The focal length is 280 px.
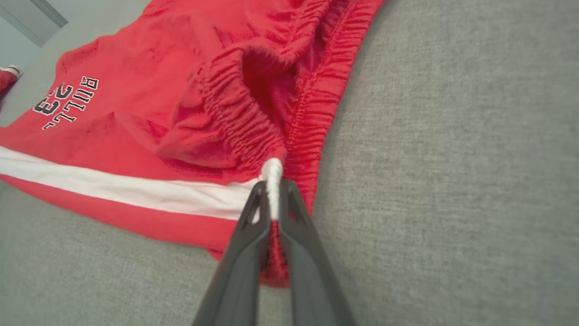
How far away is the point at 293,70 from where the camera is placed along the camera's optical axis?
139mm

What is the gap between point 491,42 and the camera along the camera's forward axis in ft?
0.39

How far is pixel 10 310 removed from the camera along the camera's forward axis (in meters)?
0.17

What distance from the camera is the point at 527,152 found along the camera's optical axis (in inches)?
3.84

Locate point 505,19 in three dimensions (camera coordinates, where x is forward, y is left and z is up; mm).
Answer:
(124, -92, 61)

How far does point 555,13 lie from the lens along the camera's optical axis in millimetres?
118

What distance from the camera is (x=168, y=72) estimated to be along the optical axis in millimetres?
191

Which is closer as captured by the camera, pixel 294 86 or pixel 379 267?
pixel 379 267

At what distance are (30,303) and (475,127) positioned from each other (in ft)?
0.86

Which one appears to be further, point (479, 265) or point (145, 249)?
point (145, 249)

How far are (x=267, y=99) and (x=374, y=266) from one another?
8.5 centimetres

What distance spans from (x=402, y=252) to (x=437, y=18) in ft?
0.36

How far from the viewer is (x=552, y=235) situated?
0.09m

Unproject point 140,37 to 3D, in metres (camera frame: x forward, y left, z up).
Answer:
(0.225, 0.128, 0.108)

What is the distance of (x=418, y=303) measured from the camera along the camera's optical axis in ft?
0.29

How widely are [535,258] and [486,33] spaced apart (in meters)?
0.09

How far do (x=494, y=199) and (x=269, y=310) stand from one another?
0.283 feet

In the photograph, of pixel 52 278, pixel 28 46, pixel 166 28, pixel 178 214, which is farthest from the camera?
pixel 28 46

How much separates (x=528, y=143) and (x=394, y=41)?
0.236ft

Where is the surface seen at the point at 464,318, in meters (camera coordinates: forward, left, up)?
(0.084, -0.052, -0.046)

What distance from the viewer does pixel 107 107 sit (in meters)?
0.20

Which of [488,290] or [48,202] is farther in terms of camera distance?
[48,202]

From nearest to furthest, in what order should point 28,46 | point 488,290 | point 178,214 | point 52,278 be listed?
point 488,290
point 178,214
point 52,278
point 28,46
